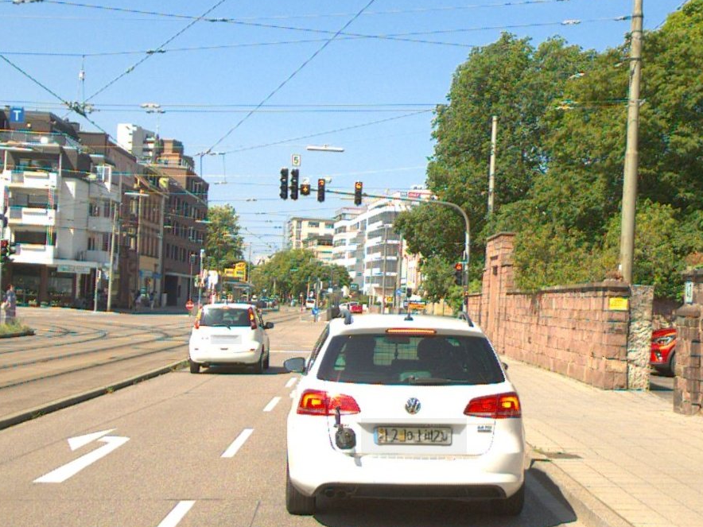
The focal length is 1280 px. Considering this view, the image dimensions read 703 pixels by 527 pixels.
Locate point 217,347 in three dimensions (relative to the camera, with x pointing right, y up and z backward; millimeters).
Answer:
(-3031, -1819, -29085)

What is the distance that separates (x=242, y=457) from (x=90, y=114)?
18.3 meters

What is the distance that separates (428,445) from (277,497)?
7.71ft

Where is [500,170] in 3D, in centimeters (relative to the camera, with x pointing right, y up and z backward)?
(674, 399, -5781)

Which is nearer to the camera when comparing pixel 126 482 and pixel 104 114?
pixel 126 482

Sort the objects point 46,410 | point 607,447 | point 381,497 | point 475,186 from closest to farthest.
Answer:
1. point 381,497
2. point 607,447
3. point 46,410
4. point 475,186

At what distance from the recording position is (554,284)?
105ft

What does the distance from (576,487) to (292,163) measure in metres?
39.0

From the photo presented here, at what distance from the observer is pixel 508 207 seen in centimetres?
5450

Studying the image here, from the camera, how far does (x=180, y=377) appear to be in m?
27.7

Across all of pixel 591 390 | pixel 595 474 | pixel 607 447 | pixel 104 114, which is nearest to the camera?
pixel 595 474

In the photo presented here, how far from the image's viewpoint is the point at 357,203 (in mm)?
48906

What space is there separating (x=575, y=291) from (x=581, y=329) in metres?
1.29

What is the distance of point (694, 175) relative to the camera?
4695 centimetres

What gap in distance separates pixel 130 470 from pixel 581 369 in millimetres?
16270

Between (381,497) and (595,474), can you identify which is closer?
(381,497)

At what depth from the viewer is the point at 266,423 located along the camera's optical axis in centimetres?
1693

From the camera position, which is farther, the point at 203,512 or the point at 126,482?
the point at 126,482

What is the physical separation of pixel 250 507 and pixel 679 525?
11.0 feet

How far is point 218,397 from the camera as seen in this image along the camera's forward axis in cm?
2142

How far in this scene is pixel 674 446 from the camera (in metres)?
13.5

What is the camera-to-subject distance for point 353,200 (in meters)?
48.3

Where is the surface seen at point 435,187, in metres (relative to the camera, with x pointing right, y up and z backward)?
(3.85, 3.30, -58.81)
